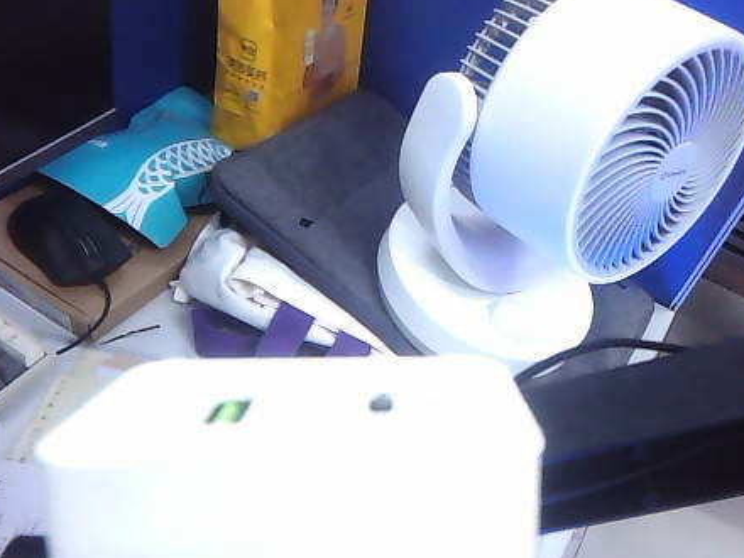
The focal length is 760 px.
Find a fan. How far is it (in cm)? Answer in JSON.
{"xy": [585, 132], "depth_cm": 47.7}
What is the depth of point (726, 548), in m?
1.648
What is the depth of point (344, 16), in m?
0.811
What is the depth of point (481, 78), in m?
0.538
